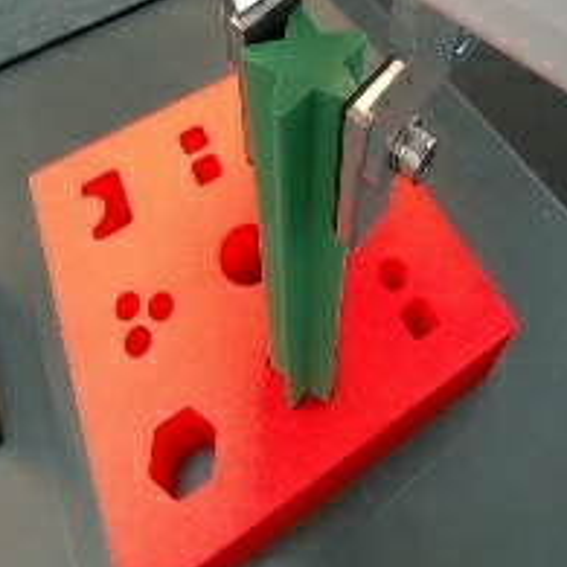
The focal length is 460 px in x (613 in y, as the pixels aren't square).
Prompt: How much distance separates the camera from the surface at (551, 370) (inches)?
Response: About 11.5 inches

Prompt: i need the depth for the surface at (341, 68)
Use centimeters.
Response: About 12.4 centimeters

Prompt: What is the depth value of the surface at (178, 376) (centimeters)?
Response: About 24.6 centimeters

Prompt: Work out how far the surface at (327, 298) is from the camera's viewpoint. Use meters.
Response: About 0.174 meters

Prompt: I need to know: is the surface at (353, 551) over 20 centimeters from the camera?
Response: Yep

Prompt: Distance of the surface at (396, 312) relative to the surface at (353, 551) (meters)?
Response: About 0.103 meters

